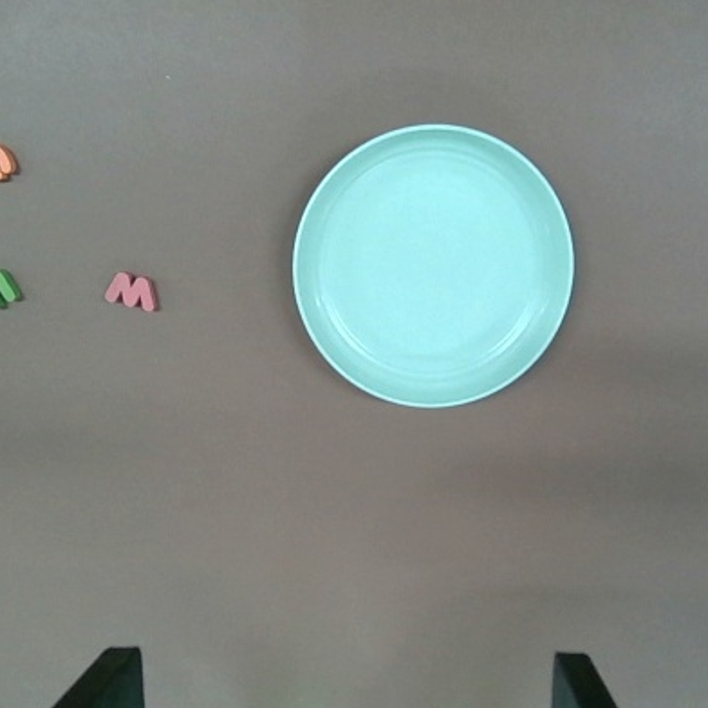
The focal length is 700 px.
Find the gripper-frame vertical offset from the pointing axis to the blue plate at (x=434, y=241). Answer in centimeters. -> Up 14.4cm
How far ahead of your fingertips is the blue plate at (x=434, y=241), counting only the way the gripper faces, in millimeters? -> About 358mm
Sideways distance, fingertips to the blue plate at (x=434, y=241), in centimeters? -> Right 3.9cm
